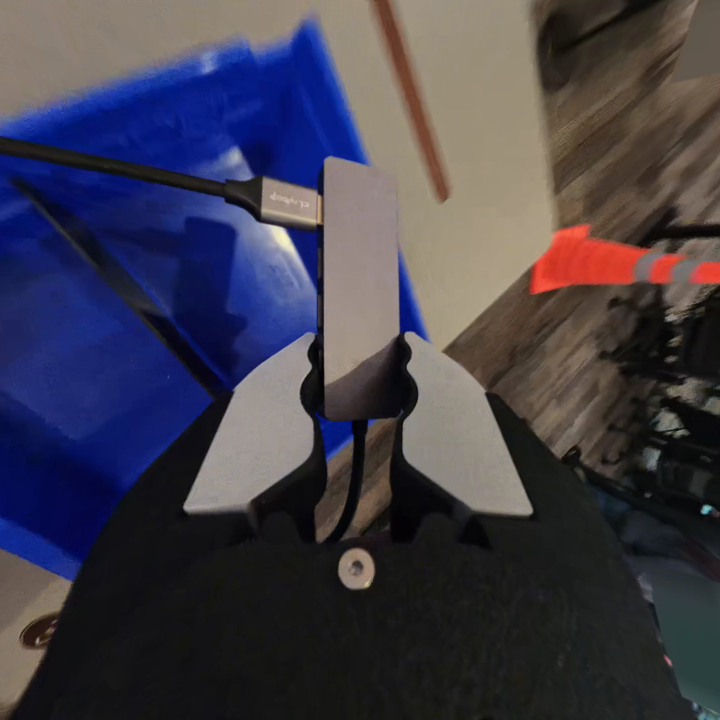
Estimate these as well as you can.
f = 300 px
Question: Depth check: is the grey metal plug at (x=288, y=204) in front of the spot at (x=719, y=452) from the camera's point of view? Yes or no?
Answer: yes

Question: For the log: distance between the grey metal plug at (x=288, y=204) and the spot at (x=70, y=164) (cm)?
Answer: About 7.0 centimeters apart.

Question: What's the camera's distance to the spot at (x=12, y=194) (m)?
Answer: I'd say 0.133 meters.

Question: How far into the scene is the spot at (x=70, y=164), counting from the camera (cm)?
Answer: It's 9.9 centimeters away.

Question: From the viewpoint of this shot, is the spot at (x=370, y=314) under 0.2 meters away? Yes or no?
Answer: yes

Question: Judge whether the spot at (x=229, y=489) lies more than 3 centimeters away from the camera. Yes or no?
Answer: yes

